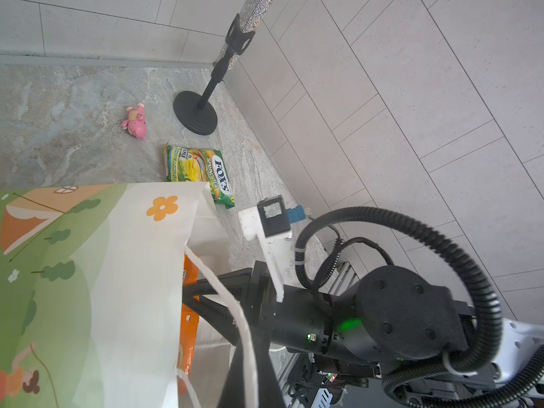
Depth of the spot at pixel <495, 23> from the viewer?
about 0.464 metres
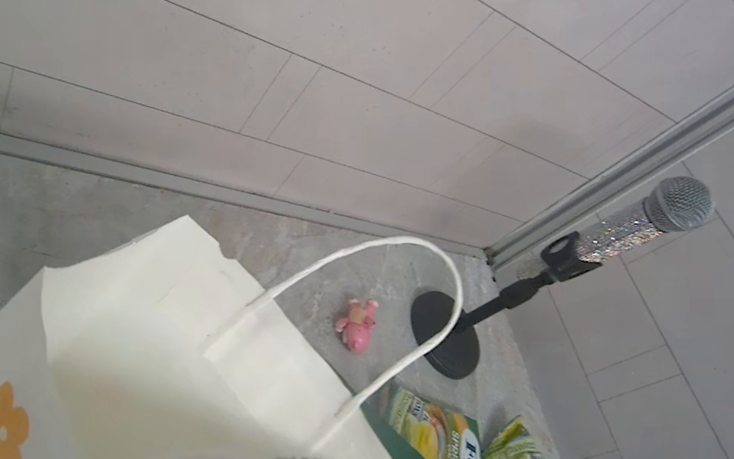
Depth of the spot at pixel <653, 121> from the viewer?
about 0.773 metres
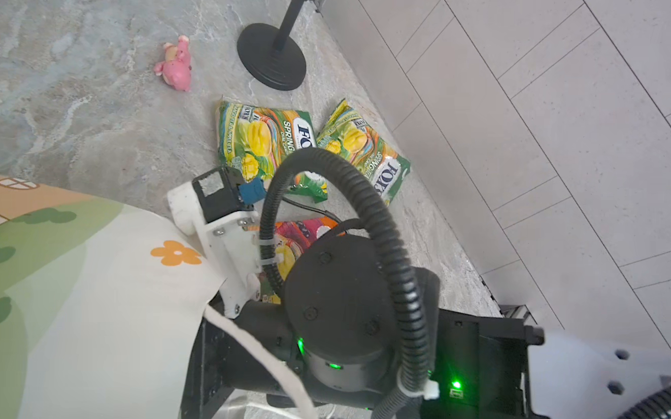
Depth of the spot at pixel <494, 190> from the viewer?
about 0.643 metres
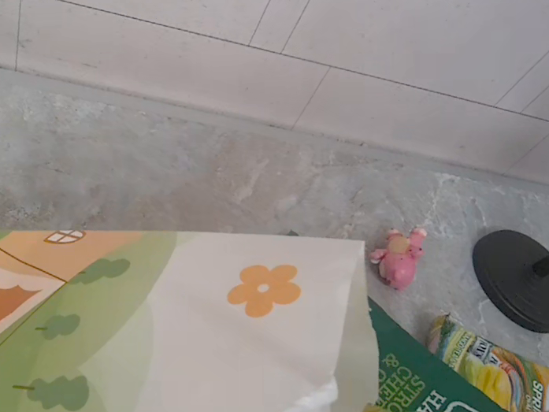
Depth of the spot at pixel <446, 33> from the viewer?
about 0.624 metres
